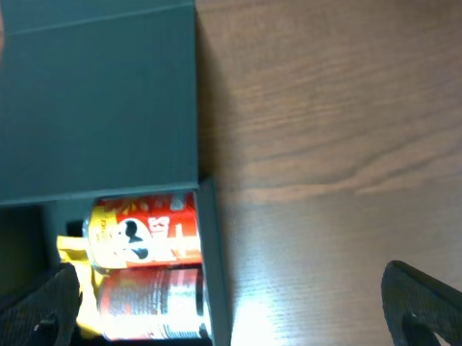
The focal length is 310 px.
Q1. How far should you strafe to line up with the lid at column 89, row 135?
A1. 11.7 cm left

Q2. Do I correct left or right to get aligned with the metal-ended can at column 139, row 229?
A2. left

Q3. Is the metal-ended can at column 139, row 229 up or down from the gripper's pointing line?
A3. down

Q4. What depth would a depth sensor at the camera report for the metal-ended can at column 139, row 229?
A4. 26.0 cm

